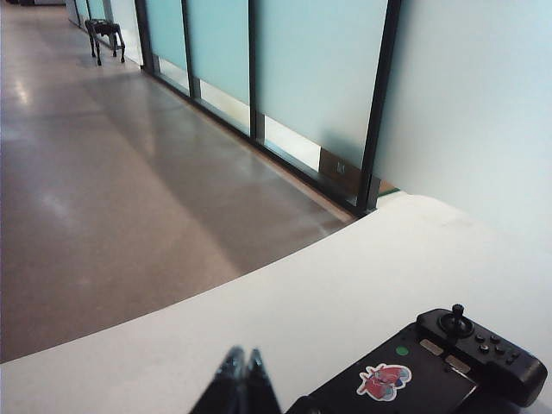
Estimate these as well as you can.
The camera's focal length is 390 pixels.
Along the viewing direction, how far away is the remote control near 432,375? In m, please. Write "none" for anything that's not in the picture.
Around 0.33m.
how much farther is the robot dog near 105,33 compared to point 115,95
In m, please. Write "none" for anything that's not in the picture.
Around 1.02m.
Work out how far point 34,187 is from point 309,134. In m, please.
Around 1.53m.
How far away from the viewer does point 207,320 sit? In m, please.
Around 0.41m.
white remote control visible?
Nope.
